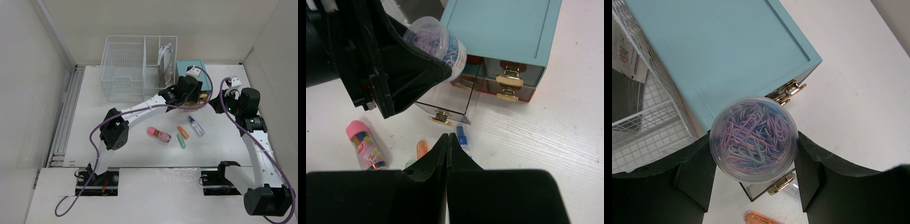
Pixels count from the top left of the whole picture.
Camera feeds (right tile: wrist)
Operator: Of the teal drawer box located at (x=719, y=51) and the spot at (x=894, y=136), which is a longer way from the camera?
Robot: The spot at (x=894, y=136)
Operator: closer one? the spot at (x=778, y=185) / the spot at (x=618, y=52)
Robot: The spot at (x=778, y=185)
Operator: Is the spot at (x=781, y=147) or is the spot at (x=711, y=61) the farther one from the camera?
Robot: The spot at (x=711, y=61)
Operator: In the actual world, the teal drawer box located at (x=719, y=51) is how far from the spot at (x=894, y=136), in centimeters?
Robot: Approx. 38.7 centimetres
